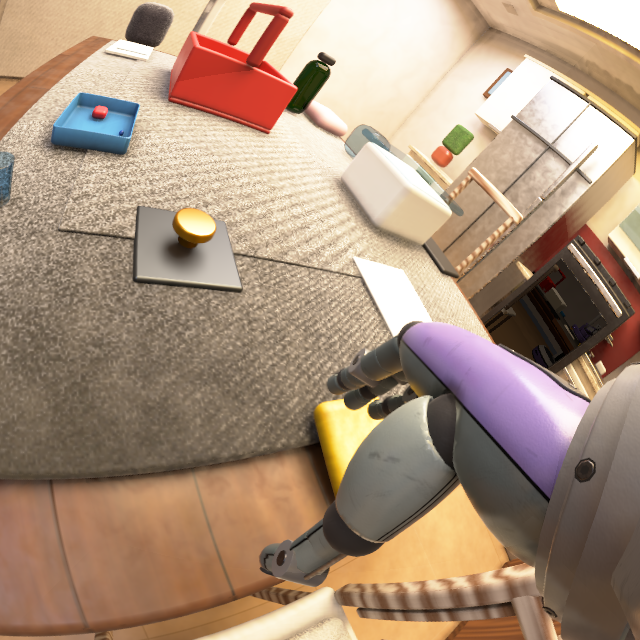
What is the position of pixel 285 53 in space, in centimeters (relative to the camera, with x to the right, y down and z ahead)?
(-33.2, -256.6, 234.7)

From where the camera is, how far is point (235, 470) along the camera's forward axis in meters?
0.275

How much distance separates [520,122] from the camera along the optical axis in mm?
1869

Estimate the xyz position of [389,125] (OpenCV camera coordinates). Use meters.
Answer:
(0.915, -2.561, 3.644)

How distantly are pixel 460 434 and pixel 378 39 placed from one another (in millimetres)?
4018

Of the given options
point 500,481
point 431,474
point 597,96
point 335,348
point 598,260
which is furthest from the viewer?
point 597,96

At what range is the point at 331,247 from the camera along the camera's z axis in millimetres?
604

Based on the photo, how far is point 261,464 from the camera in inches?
11.56

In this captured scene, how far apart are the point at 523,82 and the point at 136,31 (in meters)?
3.372

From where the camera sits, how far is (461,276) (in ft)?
7.412

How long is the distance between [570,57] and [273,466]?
4.108 meters

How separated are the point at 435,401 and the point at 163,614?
10.54 inches

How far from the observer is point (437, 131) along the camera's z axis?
327.1 cm

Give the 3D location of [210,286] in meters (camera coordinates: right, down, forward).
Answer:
(-0.130, -0.040, 0.368)

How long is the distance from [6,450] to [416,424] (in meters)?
0.279

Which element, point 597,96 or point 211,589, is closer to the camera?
point 211,589

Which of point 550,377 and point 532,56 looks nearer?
point 550,377

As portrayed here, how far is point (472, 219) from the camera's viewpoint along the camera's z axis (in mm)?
2312

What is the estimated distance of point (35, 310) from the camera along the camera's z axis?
0.722 feet

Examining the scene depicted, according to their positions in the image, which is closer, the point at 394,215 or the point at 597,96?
the point at 394,215

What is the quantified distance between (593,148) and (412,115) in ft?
8.901

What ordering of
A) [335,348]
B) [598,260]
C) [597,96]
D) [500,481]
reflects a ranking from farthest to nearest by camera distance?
[597,96] → [598,260] → [335,348] → [500,481]

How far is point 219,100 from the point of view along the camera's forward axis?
2.260 feet
